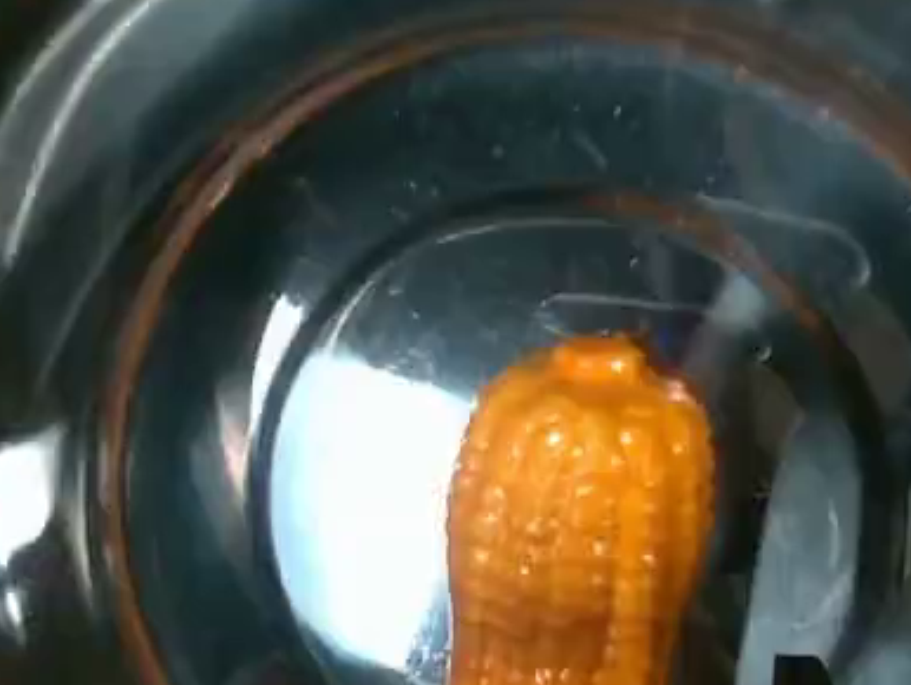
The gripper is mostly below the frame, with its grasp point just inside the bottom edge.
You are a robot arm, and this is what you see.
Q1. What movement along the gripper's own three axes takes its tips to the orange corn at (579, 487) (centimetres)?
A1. 0.7cm right, 3.2cm up and 0.1cm forward to get there.

